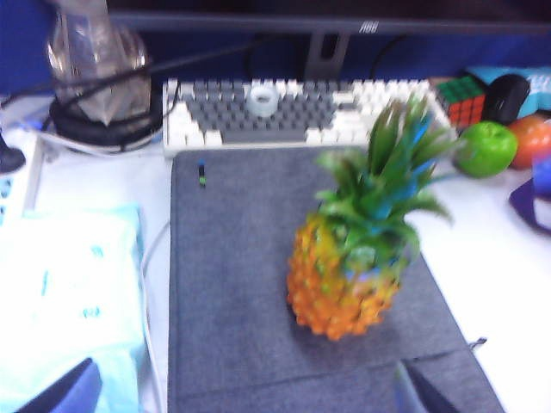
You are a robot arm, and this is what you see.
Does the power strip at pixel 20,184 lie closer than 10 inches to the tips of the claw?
no
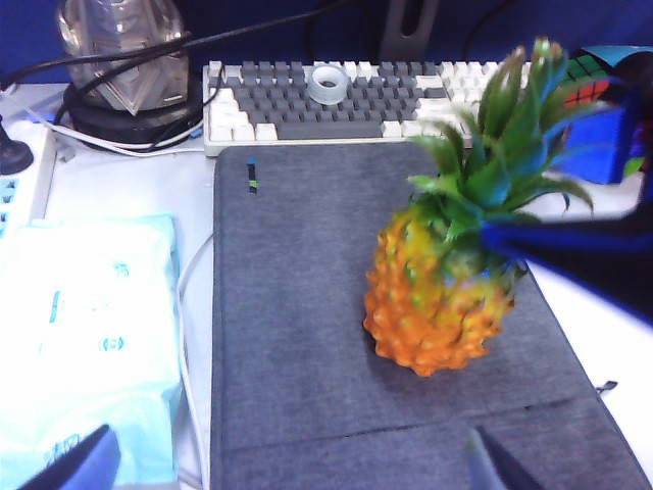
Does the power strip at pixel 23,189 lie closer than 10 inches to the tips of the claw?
no
